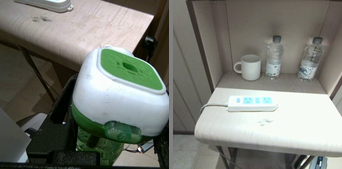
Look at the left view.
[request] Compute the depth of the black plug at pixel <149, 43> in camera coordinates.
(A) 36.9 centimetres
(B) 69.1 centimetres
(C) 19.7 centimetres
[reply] A
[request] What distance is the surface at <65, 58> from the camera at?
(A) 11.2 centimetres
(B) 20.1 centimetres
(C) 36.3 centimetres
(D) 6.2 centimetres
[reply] C
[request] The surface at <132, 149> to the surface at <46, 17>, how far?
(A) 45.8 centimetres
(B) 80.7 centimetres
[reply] B
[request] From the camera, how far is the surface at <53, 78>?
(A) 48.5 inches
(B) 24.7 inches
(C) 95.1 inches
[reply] A
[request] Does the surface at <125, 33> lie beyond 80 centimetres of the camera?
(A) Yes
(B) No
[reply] B
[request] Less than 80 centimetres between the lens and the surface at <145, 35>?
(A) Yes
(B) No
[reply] A
